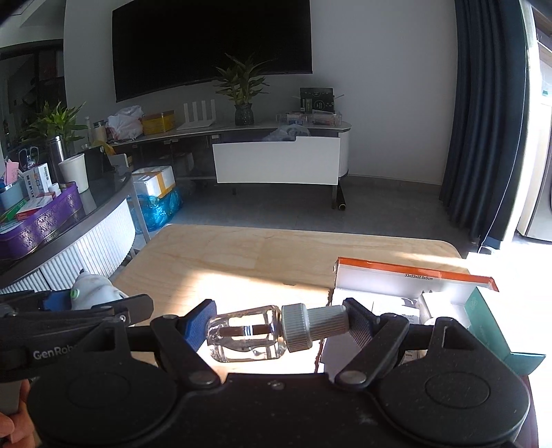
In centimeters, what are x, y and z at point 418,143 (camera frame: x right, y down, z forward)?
(86.4, -60.3, 133.2)

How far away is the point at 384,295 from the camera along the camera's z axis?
1.032ft

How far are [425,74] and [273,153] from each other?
3.412ft

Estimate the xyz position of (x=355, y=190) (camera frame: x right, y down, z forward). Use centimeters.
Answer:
(48.4, -32.3, 153.1)

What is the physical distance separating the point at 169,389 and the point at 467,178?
145.6cm

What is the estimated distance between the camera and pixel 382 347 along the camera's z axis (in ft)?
0.230

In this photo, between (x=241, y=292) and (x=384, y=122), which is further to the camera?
(x=384, y=122)

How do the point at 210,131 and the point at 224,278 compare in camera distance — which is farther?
the point at 210,131

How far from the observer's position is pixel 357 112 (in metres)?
1.320

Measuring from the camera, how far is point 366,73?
1.171m

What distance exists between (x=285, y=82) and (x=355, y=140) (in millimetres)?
547

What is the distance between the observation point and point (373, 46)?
1063mm

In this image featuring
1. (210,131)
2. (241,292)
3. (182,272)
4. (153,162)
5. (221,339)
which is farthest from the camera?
(153,162)

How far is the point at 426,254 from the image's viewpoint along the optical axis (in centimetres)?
39.0

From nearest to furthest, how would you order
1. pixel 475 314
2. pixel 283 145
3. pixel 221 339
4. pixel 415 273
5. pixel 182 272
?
pixel 221 339, pixel 475 314, pixel 415 273, pixel 182 272, pixel 283 145

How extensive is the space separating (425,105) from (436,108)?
0.075m

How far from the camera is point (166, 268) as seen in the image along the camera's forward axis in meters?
0.386

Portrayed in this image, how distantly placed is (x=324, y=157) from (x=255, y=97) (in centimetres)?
64.2

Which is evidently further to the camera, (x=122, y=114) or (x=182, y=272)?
(x=122, y=114)

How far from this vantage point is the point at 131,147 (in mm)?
1307

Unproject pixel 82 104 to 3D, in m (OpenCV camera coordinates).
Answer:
(-0.708, -0.498, 0.632)

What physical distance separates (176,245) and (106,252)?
1.002 feet

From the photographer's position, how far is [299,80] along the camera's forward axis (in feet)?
4.175
